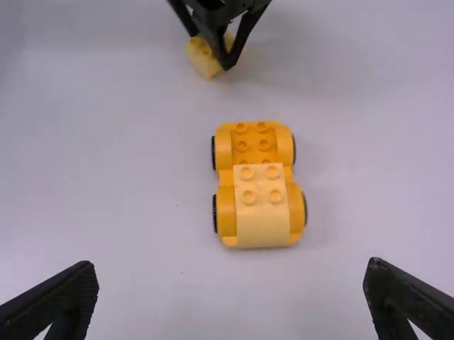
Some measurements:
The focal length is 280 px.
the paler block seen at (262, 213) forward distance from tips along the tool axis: 0.067 metres
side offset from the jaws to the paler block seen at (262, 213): 0.019 metres to the right
